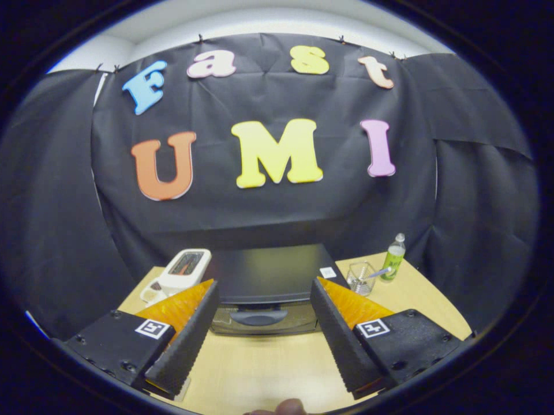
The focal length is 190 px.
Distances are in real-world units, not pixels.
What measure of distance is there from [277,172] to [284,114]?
0.923 feet

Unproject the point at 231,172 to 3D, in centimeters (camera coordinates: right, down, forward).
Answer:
(-16.9, -15.2, 68.6)

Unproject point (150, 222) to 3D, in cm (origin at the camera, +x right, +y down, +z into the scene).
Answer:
(-53.0, 6.6, 66.5)

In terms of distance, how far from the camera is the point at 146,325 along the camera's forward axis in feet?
0.180

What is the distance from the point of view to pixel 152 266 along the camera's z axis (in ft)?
2.327

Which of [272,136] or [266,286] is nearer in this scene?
[266,286]

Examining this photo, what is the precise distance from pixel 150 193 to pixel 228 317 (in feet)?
2.078

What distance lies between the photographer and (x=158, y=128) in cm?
62.5

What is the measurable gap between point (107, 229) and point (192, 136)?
0.647 metres

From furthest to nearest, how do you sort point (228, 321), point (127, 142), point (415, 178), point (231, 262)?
point (415, 178) > point (127, 142) > point (231, 262) > point (228, 321)

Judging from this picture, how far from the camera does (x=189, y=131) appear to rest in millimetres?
646

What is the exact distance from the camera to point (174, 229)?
2.226 ft

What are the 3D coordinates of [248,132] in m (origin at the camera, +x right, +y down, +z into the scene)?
(-0.107, -0.335, 0.679)

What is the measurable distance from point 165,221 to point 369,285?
30.70 inches

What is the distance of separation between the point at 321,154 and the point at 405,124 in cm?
54.1

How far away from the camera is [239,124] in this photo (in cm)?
67.0

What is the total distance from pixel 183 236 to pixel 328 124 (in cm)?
79.6

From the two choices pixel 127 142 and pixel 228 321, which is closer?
pixel 228 321

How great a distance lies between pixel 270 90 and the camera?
65.6 centimetres

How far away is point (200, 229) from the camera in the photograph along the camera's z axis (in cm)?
68.8

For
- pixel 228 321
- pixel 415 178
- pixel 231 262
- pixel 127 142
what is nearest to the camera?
pixel 228 321

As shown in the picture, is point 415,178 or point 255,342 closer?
point 255,342

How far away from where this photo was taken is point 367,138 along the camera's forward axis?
0.709 metres
